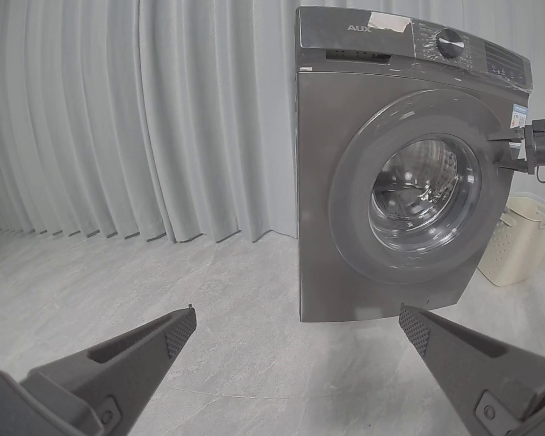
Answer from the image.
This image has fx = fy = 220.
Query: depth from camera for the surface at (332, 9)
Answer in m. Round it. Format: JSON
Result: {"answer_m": 0.26}
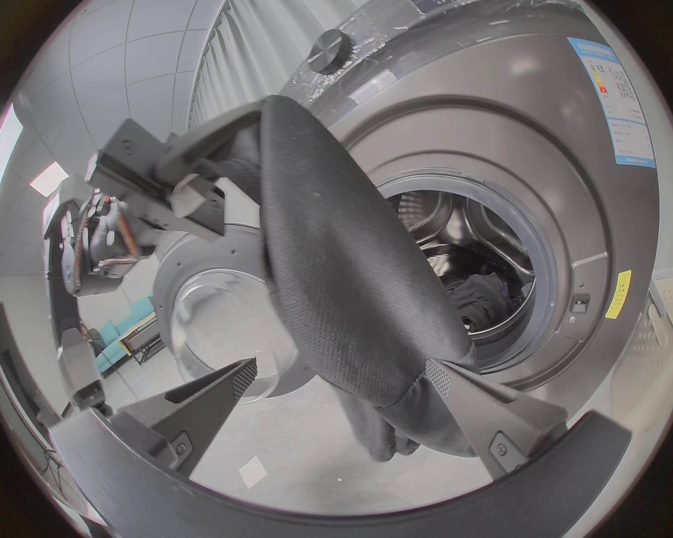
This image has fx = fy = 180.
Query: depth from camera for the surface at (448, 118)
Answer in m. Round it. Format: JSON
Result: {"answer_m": 0.12}
